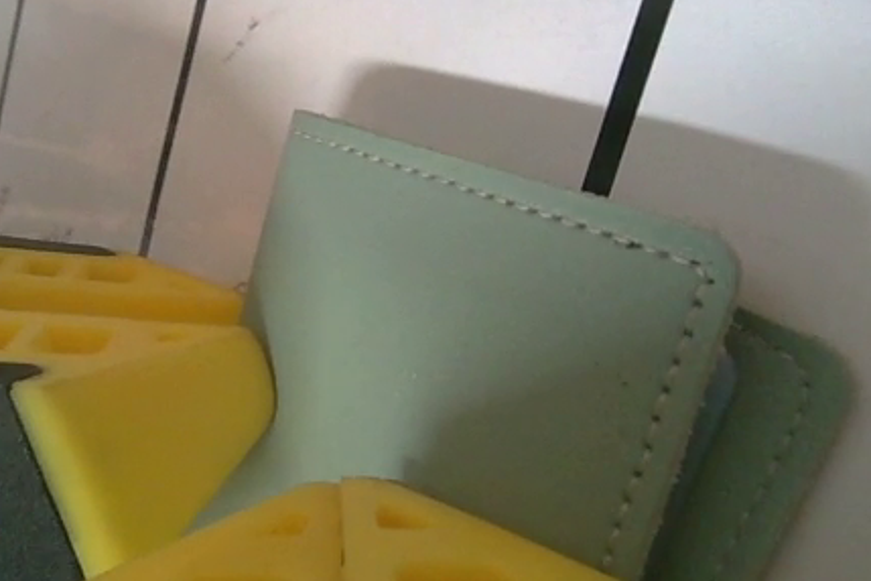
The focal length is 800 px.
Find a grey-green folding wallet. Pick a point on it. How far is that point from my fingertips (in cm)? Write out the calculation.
Where the fingertips would meet: at (343, 524), depth ≈ 9.3 cm
Grey-green folding wallet: at (492, 340), depth ≈ 9.1 cm
Forward = object depth − fingertip depth = 9.1 − 9.3 = -0.2 cm
Right of the fingertips ≈ 1.7 cm
Down from the fingertips ≈ -2.2 cm
Straight-line distance = √(forward² + right² + down²) = √((-0.2)² + 1.7² + (-2.2)²) = 2.8 cm
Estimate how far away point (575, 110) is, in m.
0.10
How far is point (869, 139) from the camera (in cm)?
7.9
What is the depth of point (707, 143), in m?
0.09
